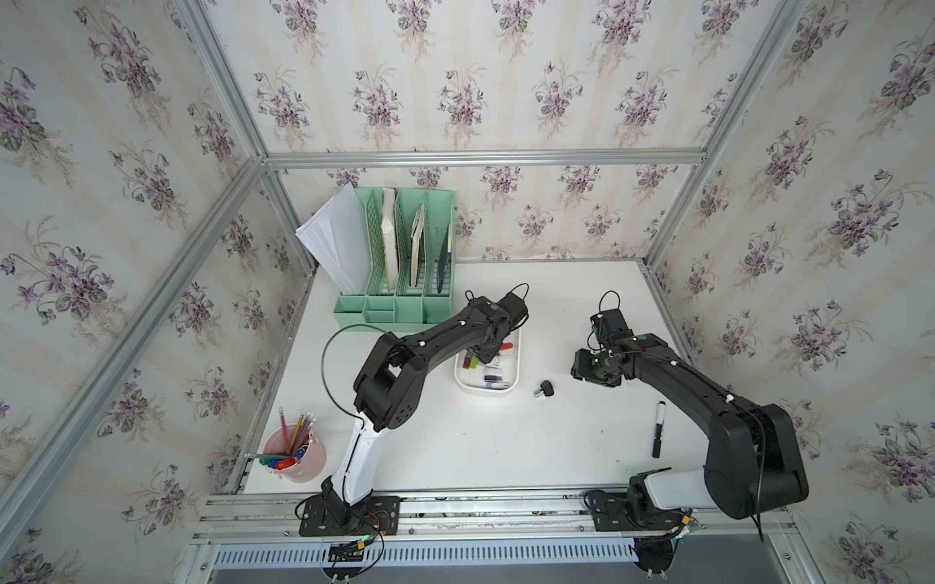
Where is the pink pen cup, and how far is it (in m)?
(292, 451), 0.776 m
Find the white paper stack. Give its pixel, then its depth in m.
(337, 237), 0.965 m
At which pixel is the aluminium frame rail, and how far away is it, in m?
(618, 156), 0.980 m
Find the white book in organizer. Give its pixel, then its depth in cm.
(388, 226), 94.5 cm
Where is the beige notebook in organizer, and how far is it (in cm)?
(420, 220), 104.1 cm
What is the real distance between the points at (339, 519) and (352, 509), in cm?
3.5
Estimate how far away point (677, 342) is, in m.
1.06
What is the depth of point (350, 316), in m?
1.01
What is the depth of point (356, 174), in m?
1.03
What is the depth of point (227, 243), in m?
0.85
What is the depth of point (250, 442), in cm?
89.6
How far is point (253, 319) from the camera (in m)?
0.95
